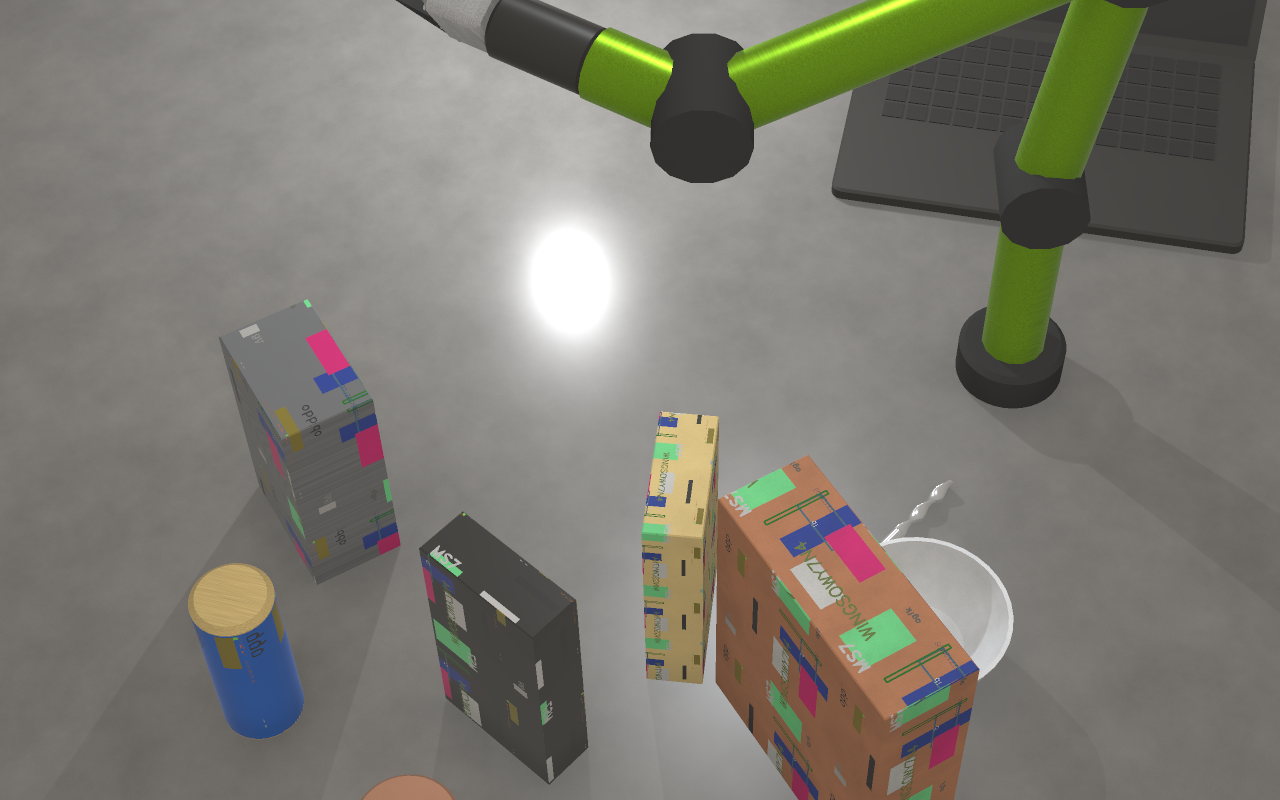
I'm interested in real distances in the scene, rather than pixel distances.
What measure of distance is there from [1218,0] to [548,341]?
62.7 centimetres

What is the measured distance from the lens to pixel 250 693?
1.35 m

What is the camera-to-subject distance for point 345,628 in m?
1.45

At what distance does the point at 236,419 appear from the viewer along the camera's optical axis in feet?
5.13

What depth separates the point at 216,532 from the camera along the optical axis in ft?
4.92

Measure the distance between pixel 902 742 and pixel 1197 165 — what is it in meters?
0.68

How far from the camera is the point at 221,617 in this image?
51.09 inches

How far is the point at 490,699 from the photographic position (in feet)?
4.43

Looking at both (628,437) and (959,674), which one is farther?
(628,437)

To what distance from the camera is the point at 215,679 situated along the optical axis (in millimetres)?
1348

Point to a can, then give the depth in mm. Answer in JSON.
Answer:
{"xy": [246, 650], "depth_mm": 1310}

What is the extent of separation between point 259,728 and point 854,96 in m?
0.72

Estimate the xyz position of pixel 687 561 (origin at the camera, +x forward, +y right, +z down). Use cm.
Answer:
(130.4, 2.9, 9.8)

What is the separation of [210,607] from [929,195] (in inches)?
26.55

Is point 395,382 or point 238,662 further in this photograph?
point 395,382

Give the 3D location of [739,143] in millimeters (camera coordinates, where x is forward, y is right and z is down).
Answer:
(1215, 56, -145)

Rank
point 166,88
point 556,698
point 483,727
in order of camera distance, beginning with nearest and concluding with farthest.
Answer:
point 556,698
point 483,727
point 166,88

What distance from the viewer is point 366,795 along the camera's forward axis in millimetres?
1206
